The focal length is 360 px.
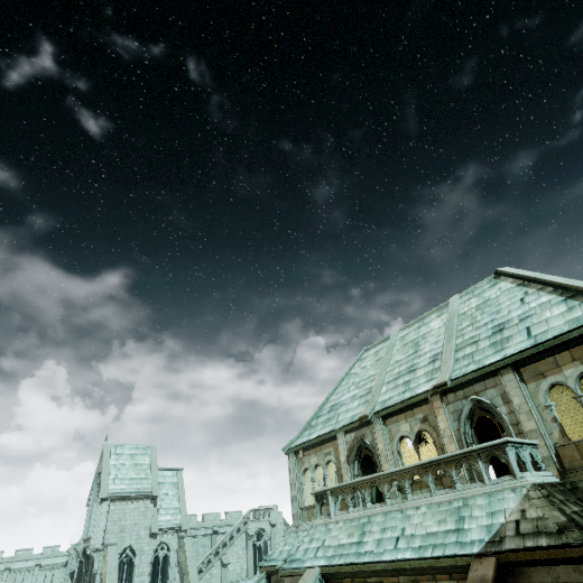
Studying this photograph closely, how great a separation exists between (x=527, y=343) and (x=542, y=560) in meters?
6.97

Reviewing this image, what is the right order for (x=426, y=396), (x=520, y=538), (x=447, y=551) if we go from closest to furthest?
(x=520, y=538) → (x=447, y=551) → (x=426, y=396)

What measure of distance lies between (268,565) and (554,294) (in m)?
18.7

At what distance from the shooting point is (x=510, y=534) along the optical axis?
853 centimetres

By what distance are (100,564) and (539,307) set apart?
133 ft

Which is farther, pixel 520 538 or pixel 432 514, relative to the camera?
pixel 432 514

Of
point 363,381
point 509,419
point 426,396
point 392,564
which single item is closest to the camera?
point 392,564

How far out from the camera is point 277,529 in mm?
46648

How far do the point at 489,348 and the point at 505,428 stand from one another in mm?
3289

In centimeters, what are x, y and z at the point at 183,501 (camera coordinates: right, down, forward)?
(-1169, 2324, 3970)

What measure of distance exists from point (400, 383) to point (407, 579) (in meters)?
8.22

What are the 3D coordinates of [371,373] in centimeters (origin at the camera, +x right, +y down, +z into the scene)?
(485, 500, 2097)

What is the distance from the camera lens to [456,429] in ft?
44.6

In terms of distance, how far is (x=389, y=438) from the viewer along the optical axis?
16.1m

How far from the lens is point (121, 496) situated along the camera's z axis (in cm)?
3609

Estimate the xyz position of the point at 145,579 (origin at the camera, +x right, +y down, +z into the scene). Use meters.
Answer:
(-13.55, 27.08, 33.97)

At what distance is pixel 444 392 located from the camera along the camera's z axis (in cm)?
1451

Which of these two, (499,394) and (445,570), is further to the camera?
(499,394)

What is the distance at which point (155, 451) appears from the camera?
137 feet

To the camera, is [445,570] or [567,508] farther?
[445,570]

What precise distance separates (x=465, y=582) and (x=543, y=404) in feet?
20.0

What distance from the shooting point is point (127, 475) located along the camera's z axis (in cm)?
3789

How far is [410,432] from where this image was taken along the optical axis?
15.3 meters
